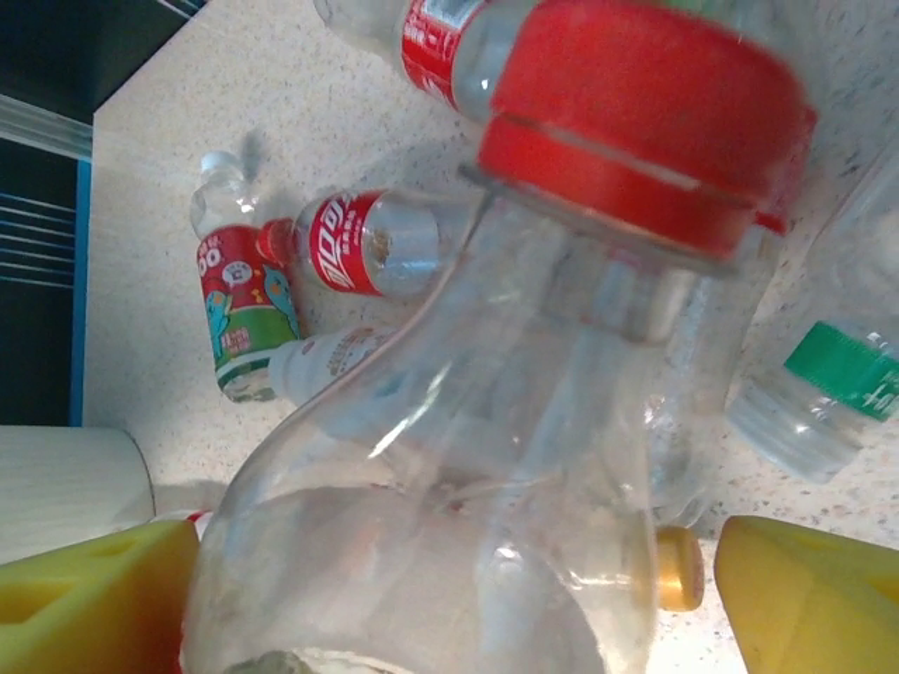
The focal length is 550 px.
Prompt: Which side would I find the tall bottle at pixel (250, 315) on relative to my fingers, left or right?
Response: left

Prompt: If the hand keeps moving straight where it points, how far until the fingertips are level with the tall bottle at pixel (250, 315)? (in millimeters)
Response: 271 mm

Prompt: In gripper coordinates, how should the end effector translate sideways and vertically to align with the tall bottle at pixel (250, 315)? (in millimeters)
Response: left: 138 mm, down: 75 mm

